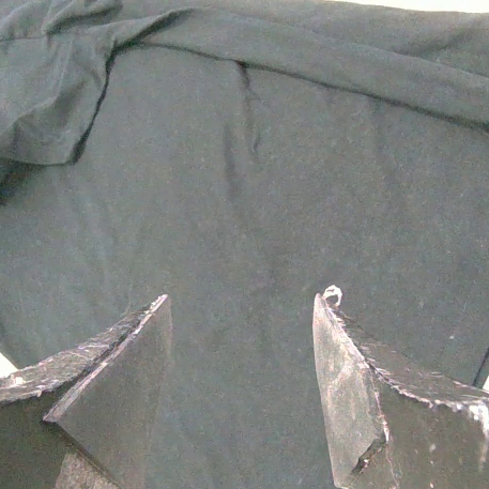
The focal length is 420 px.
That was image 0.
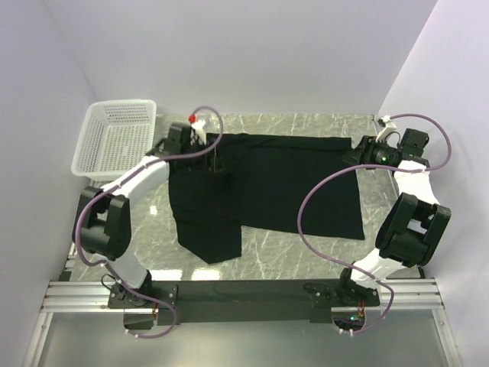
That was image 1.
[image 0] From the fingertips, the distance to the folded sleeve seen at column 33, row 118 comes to 17 inches.
